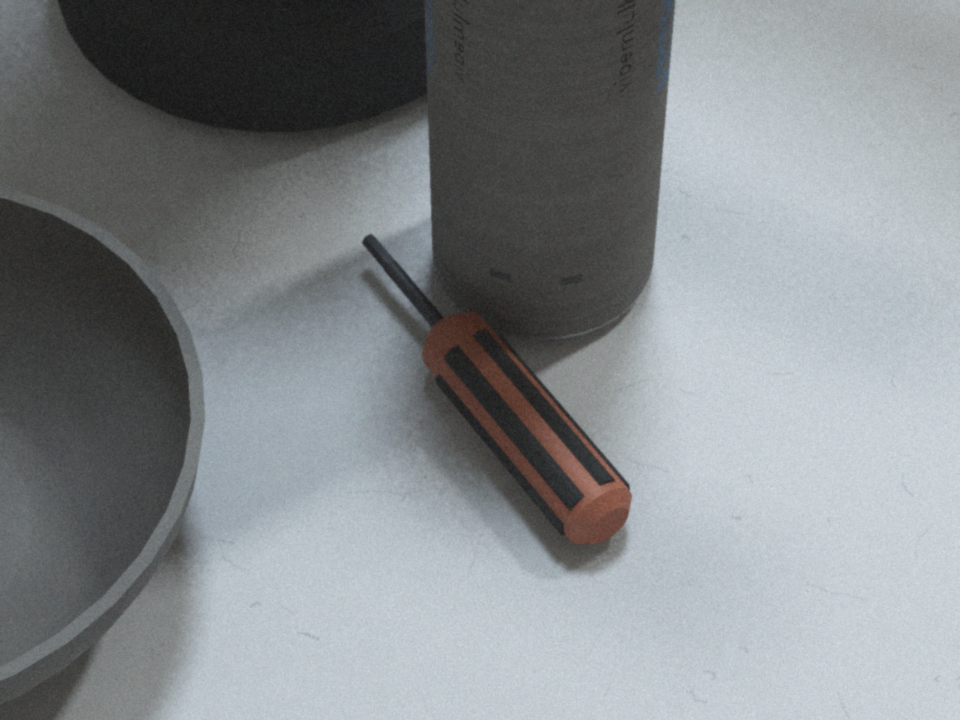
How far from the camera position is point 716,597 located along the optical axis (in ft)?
1.744

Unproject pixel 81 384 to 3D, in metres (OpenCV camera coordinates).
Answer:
(-0.090, 0.006, 0.550)

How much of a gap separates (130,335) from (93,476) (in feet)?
0.106

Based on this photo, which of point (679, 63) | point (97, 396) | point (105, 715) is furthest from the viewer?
point (679, 63)

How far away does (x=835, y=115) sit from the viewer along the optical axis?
2.023ft

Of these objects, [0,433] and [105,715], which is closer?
[105,715]

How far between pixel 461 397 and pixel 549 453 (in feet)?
0.092

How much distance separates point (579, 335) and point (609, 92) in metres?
0.085

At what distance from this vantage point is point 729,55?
0.629 m

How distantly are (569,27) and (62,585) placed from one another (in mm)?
163

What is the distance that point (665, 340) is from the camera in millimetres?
574

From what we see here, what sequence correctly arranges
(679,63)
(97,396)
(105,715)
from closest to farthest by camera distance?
(105,715) → (97,396) → (679,63)

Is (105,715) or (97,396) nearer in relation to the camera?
(105,715)

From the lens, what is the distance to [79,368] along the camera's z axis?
551 millimetres

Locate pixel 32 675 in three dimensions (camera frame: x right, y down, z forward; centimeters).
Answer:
(-8.7, 6.2, 47.7)

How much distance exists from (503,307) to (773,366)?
0.213 feet

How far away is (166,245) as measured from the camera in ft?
1.942

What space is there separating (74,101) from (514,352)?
0.469 feet

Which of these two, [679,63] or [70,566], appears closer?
[70,566]

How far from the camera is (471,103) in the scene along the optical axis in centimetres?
51.3

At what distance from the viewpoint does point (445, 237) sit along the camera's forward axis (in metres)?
0.560

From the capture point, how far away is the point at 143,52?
0.599m

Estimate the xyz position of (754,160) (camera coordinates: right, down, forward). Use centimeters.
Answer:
(6.8, -5.0, 60.8)
